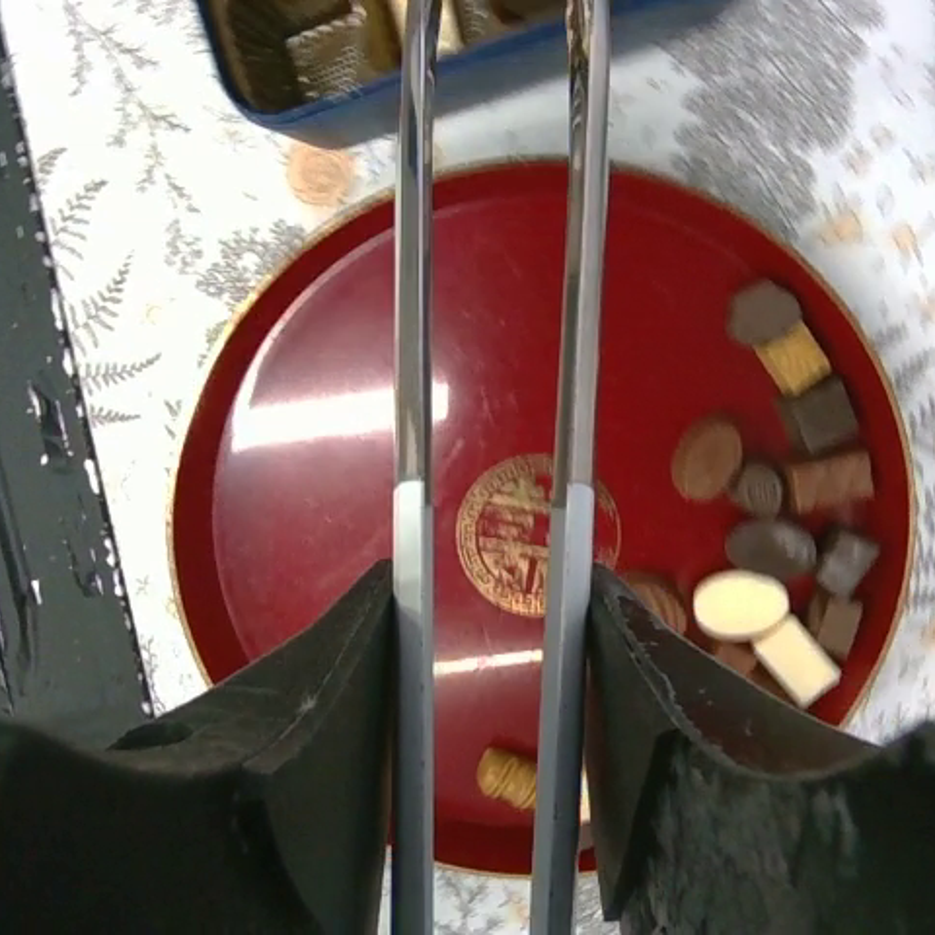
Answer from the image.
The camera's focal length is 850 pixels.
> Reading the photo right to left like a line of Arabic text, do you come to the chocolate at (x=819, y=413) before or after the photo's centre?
before
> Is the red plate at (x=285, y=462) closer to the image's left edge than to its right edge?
yes
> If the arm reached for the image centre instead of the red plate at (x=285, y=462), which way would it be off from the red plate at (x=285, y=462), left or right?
right
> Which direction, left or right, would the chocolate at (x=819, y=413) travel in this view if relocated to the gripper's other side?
left
